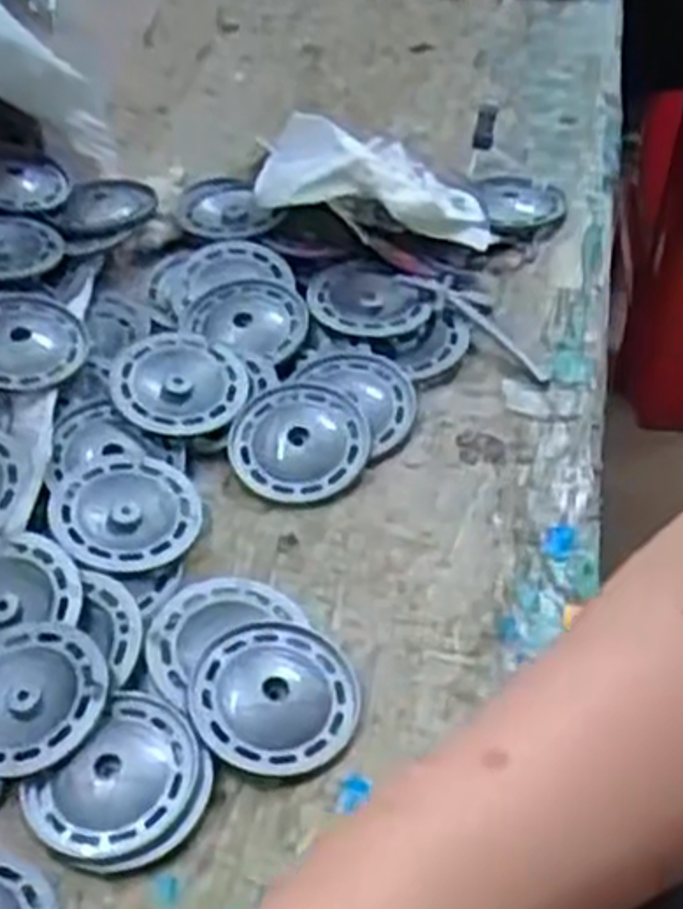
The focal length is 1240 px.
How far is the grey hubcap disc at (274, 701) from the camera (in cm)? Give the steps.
Endpoints: (188, 701), (360, 701)
Real size ≈ 5.8 cm
Size in pixels = 360 - 188 = 172 px
Depth = focal length · real size / size in pixels = 1240 · 5.8 / 172 = 41.8 cm
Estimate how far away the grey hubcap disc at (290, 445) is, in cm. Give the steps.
Endpoints: (226, 445), (371, 444)
Real size ≈ 6.0 cm
Size in pixels = √((371 - 226)² + (445 - 444)²) = 145 px
Depth = focal length · real size / size in pixels = 1240 · 6.0 / 145 = 51.3 cm
